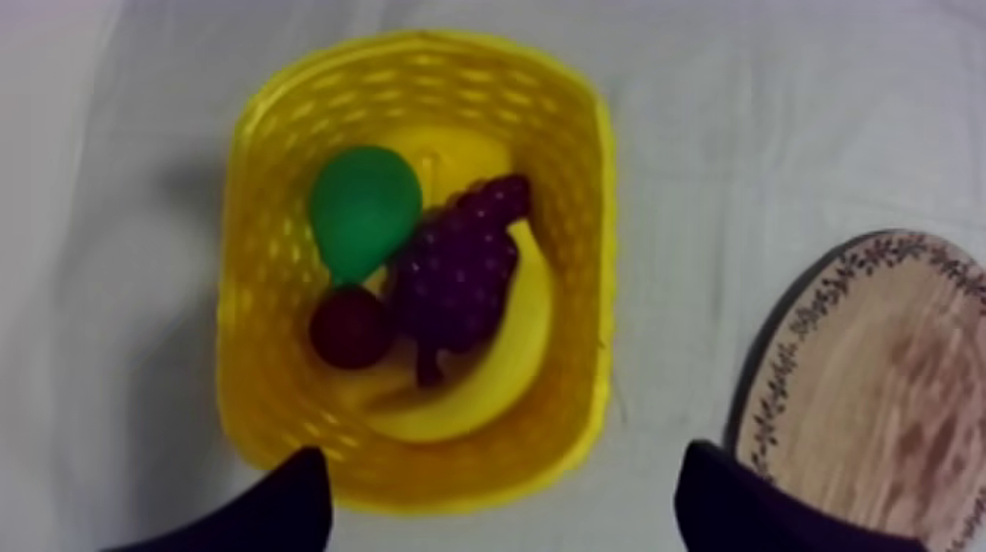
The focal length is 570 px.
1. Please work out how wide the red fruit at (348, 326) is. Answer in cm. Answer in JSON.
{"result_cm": 4.9}
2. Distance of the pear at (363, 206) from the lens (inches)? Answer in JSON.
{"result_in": 12.0}
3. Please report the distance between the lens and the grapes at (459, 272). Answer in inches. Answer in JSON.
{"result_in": 12.5}
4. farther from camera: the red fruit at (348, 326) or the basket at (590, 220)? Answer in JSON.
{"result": "red fruit"}
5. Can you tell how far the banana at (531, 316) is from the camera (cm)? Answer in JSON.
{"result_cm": 32.2}
